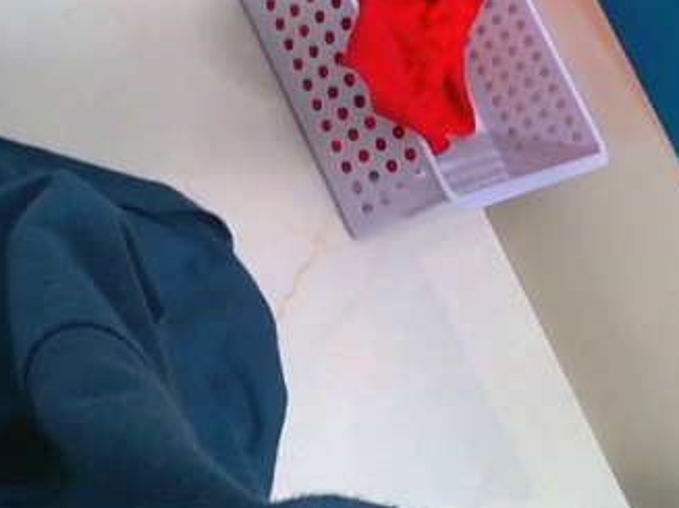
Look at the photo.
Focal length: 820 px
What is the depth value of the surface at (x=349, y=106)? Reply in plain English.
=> The z-distance from the camera to the surface at (x=349, y=106) is 506 mm.
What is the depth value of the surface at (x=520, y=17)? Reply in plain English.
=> The z-distance from the camera to the surface at (x=520, y=17) is 685 mm.
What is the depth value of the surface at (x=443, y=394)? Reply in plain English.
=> The z-distance from the camera to the surface at (x=443, y=394) is 535 mm.
